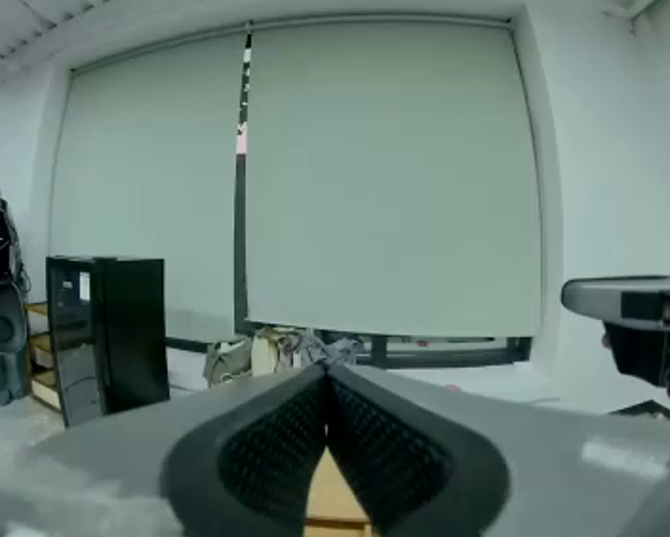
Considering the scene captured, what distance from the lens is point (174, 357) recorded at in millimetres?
1675

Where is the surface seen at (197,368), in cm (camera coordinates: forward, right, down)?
(158.7, -80.0, 61.2)

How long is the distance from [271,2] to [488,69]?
1.400 meters

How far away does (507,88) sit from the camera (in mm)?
1369

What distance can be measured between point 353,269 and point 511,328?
3.116 feet

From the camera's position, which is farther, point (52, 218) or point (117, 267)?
point (52, 218)

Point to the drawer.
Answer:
(337,513)

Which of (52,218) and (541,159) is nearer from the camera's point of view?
(541,159)

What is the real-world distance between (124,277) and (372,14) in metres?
1.992

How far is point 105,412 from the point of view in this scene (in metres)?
0.925

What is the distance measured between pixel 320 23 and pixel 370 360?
2119 millimetres

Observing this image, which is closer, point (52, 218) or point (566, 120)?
point (566, 120)

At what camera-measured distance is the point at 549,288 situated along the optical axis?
139.2cm

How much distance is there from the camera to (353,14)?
1.373 m

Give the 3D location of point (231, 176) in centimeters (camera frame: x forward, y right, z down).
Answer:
(156.8, -61.4, -53.6)

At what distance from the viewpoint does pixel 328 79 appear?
4.796 ft

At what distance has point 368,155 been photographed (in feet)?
4.913

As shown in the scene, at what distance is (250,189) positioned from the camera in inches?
62.39
